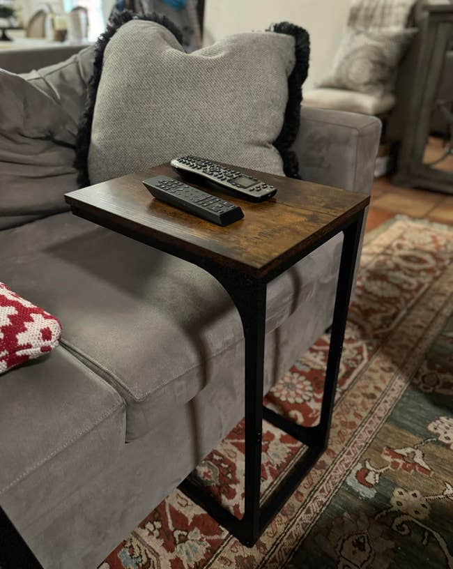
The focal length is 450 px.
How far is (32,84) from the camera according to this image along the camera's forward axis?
109 centimetres

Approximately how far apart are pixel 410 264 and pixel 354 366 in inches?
26.9

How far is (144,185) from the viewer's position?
2.53 feet

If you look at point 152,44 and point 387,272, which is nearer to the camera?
point 152,44

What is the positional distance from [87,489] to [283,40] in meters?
1.02

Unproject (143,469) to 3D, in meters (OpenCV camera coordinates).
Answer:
(-0.14, 0.32, 0.77)

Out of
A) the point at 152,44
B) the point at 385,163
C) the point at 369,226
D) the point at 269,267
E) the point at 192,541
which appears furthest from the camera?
the point at 385,163

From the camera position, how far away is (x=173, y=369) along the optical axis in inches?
27.1

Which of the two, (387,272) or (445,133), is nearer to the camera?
(387,272)

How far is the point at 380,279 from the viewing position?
1.66 m

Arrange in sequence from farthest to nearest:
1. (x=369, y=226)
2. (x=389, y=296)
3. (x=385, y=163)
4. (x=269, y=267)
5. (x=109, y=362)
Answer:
(x=385, y=163) > (x=369, y=226) > (x=389, y=296) > (x=109, y=362) > (x=269, y=267)

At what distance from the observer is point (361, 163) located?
3.57 feet

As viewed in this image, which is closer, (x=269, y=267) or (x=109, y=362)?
(x=269, y=267)

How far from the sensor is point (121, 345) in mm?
682

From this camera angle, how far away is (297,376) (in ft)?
3.99

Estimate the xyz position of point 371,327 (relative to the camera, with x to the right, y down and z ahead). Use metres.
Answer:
(0.46, 0.14, 1.41)

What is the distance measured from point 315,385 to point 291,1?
2606mm

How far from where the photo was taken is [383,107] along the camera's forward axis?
247 cm

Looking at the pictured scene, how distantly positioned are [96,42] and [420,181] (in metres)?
2.03

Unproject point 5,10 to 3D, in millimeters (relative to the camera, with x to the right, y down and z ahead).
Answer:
(-1679, -2081, 3398)

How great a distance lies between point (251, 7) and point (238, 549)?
3170mm

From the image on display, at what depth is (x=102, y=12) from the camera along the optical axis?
157 inches

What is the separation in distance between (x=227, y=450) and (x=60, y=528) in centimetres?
43
